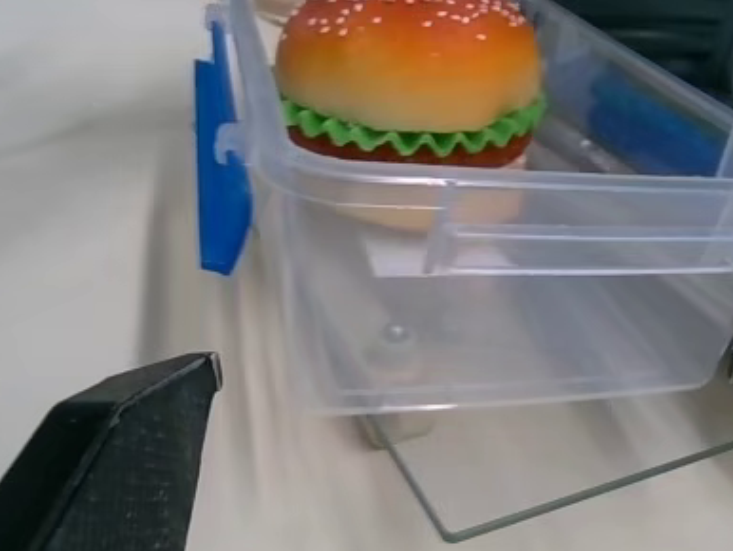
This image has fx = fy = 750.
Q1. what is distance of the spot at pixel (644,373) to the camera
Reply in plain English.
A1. It's roughly 21.6 centimeters from the lens.

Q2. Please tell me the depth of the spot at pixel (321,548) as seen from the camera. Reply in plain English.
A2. Maybe 19.2 centimeters.

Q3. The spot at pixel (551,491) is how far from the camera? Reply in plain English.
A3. Estimated at 20.7 centimeters.

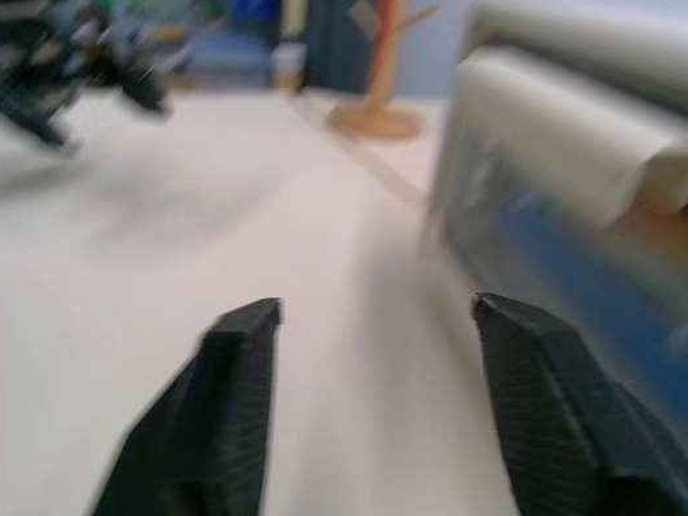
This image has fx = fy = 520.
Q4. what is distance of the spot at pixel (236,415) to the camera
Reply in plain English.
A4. It's roughly 6.6 centimeters from the lens.

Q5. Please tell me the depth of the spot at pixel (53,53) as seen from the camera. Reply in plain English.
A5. Maybe 33.3 centimeters.

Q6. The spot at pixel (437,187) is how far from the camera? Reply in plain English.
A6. Estimated at 32.0 centimeters.

